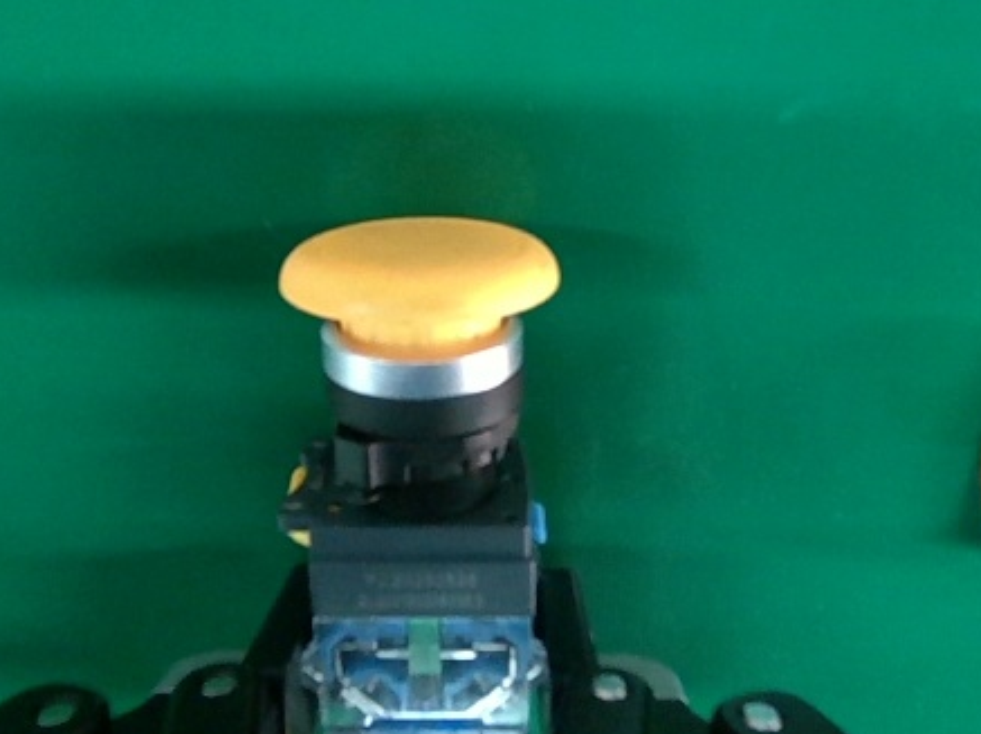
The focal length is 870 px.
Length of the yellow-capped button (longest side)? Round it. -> 4 cm
